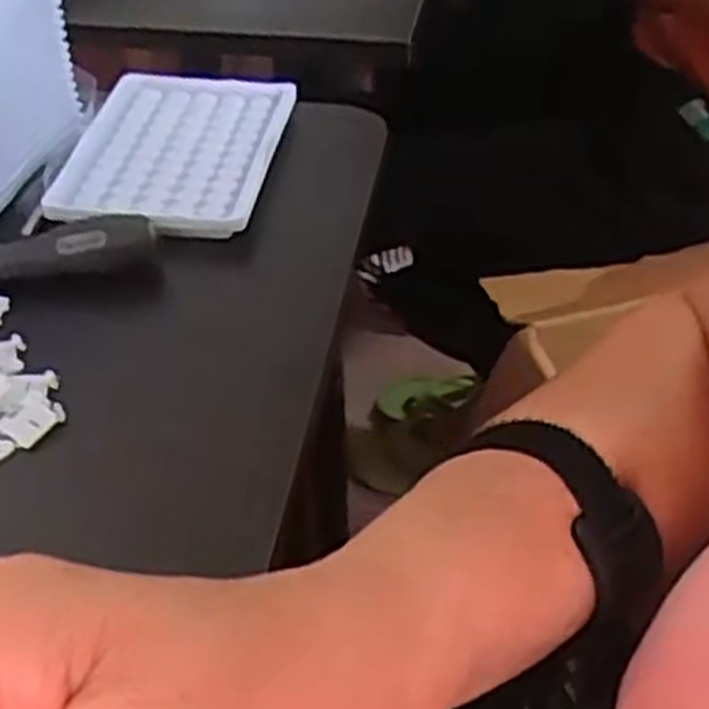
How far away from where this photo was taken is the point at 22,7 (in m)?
0.468

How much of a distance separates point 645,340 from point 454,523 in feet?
0.444

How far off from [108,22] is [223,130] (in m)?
0.136

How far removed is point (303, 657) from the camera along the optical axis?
18.0 centimetres

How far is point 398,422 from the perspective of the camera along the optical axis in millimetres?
1333

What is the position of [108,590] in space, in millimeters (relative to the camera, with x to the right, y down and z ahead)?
(-45, 43, 176)

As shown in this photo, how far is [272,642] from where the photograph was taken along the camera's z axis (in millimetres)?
178

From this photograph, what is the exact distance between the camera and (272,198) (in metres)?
0.470

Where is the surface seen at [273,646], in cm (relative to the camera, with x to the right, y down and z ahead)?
(-1.5, 5.4, 17.7)

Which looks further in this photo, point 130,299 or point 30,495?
point 130,299

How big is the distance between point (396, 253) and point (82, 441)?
557 millimetres

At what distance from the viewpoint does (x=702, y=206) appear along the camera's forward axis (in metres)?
0.835

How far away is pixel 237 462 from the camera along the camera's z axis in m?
0.389

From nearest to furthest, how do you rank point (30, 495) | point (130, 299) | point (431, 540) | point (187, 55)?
point (431, 540)
point (30, 495)
point (130, 299)
point (187, 55)

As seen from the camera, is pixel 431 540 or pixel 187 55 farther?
pixel 187 55

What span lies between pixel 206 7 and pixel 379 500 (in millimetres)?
783

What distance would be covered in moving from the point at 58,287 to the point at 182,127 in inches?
6.04

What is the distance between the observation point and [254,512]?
384mm

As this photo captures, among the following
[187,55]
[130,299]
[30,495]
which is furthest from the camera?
[187,55]

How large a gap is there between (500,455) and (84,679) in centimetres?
14.7

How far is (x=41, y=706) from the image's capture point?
163mm

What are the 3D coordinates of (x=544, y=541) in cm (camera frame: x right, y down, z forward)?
(5.0, 5.0, 25.6)
